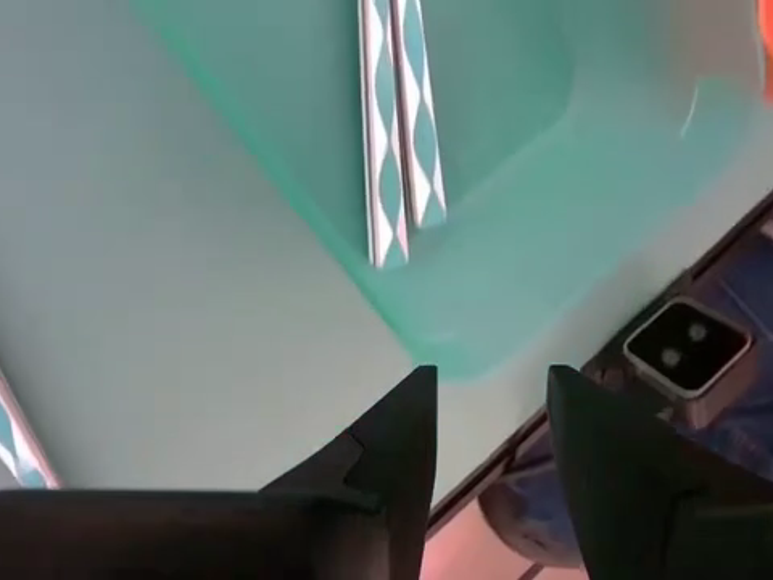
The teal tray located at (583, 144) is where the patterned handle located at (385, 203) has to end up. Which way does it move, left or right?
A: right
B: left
A
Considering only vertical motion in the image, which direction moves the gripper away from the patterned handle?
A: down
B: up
A
